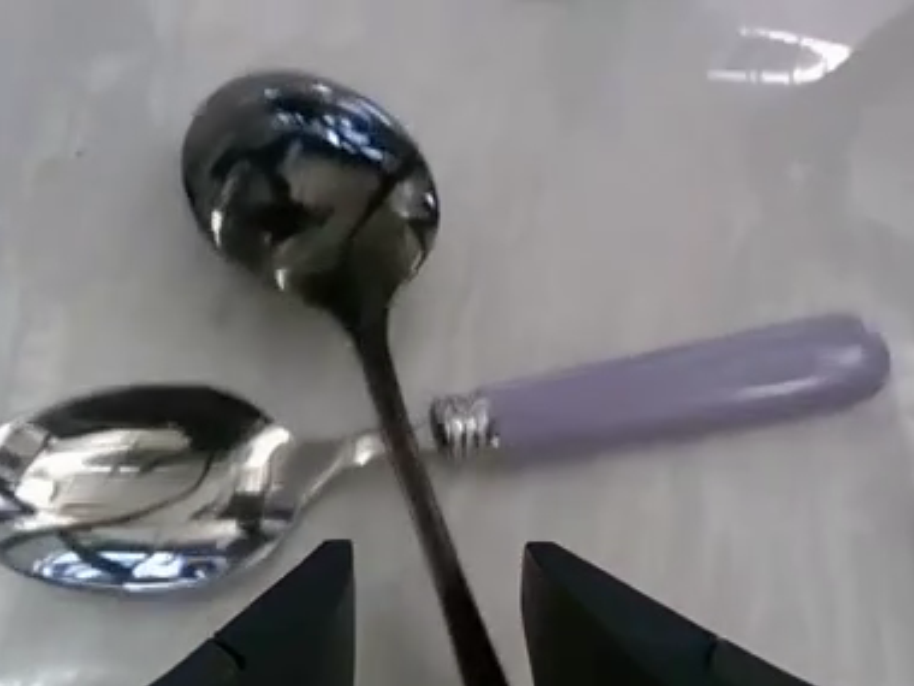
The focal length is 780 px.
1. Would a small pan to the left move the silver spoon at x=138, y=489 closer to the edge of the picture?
No
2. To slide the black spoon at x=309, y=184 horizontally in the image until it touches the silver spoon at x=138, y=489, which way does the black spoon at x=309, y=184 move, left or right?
Left
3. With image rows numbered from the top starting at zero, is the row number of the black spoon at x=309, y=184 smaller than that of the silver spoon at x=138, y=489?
Yes
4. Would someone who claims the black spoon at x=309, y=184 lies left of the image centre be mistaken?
No
